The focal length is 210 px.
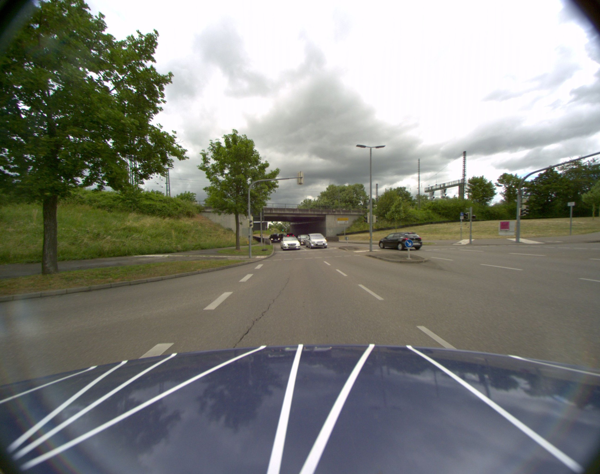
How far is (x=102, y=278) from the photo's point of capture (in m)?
8.27

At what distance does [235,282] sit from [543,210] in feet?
230

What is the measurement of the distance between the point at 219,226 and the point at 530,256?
32.7m

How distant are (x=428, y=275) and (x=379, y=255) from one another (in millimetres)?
7353

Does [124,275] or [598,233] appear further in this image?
[598,233]

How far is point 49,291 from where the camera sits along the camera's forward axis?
6685 mm

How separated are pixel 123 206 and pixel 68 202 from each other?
19810 mm

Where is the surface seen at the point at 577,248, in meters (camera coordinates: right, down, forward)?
(17.62, 0.58, 13.46)

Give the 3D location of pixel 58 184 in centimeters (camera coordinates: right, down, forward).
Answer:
(-812, -183, 706)

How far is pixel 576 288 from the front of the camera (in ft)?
18.6

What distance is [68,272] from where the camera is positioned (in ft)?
32.6

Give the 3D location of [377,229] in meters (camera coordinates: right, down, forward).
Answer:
(14.29, -1.82, 39.22)

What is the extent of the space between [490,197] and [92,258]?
225ft

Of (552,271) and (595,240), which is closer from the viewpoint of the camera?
(552,271)

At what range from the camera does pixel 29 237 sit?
537 inches

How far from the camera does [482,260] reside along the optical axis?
11006 millimetres

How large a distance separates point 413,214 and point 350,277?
41.1 metres

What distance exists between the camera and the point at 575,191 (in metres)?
45.5

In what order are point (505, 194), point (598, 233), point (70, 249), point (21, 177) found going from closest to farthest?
point (21, 177) < point (70, 249) < point (598, 233) < point (505, 194)

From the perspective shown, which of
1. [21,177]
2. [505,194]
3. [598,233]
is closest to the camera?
[21,177]

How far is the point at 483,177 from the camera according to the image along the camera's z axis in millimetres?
48498

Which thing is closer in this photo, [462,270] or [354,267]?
[462,270]

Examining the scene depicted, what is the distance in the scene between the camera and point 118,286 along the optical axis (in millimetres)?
7552
